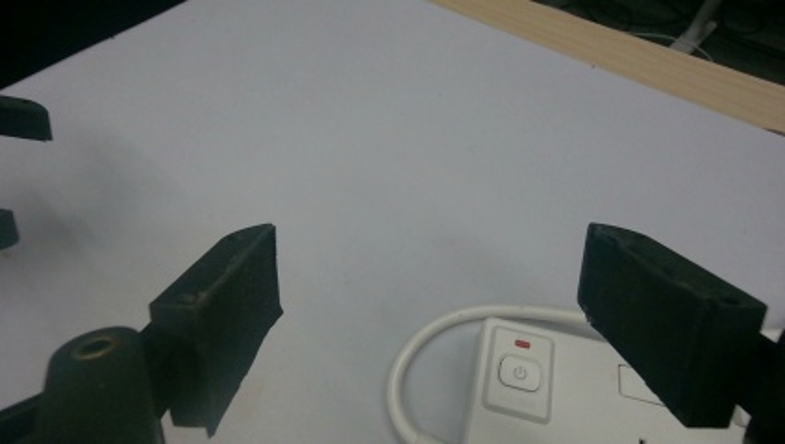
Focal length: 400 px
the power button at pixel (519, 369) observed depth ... 7 in
